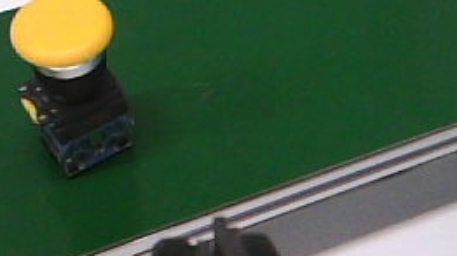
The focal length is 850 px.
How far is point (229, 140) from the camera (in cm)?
37.6
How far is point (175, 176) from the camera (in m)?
0.363
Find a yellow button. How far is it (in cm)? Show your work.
Position in the image: (63, 26)
Edge pixels: (11, 29), (112, 29)
Size in the image = 112 - 11 = 101 px
True size ~ 3.7 cm
Depth = focal length * true size / size in the image = 850 * 3.7 / 101 = 31.1 cm
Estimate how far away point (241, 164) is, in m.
0.367
